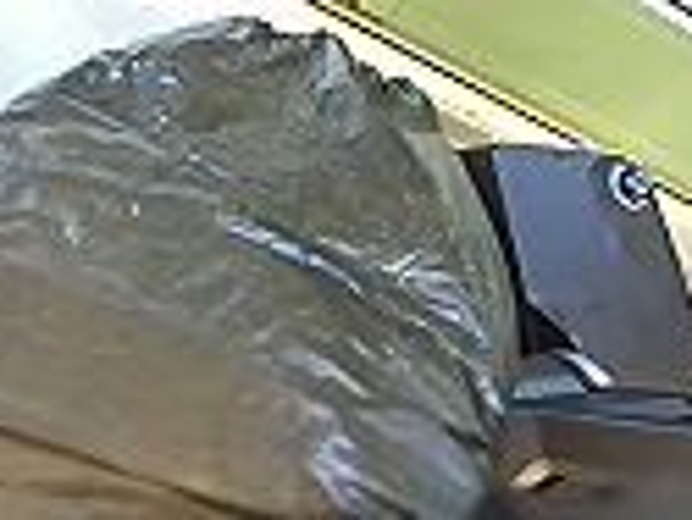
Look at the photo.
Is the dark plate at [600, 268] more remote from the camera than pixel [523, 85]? no
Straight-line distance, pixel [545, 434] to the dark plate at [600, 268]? 368 mm
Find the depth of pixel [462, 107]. 861 mm
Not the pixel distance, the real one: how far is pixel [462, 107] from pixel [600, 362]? 494 mm
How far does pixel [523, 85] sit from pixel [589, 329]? 486 mm
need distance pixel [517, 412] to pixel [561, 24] 658 mm
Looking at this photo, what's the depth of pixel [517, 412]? 290 mm
